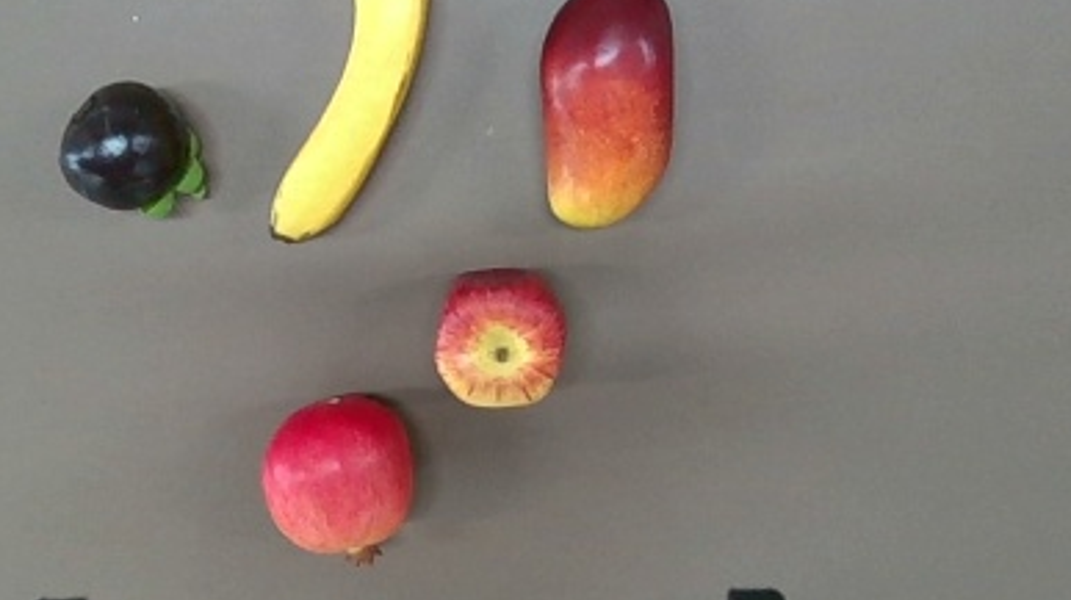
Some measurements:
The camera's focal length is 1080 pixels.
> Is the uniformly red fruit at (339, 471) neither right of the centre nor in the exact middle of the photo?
Yes.
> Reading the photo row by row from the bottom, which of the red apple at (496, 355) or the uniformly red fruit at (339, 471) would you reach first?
The uniformly red fruit.
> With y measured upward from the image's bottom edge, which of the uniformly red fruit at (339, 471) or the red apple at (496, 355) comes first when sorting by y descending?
The red apple.
